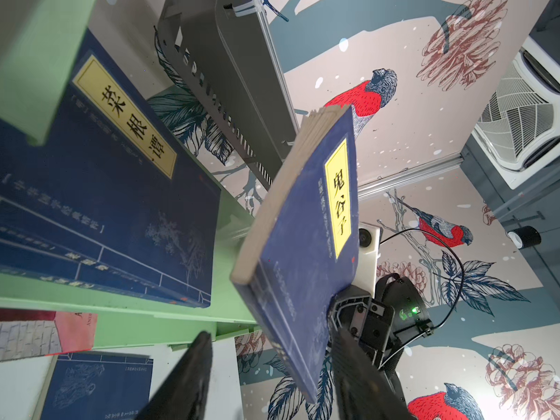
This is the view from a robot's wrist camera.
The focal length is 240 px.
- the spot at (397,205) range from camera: 889 mm.
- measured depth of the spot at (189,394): 71 mm.
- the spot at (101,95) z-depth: 152 mm.
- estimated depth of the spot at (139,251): 159 mm.
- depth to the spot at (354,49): 443 mm.
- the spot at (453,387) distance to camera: 672 mm.
